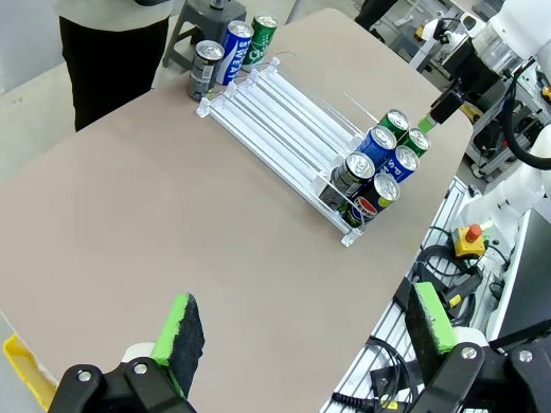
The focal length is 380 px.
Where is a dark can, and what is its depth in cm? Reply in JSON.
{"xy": [355, 172], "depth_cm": 60.2}
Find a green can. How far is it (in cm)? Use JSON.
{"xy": [264, 23], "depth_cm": 72.6}
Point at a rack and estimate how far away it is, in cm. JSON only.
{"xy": [299, 135], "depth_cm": 76.7}
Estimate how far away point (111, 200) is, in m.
0.564
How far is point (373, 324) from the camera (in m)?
0.612
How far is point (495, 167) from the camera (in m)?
2.370
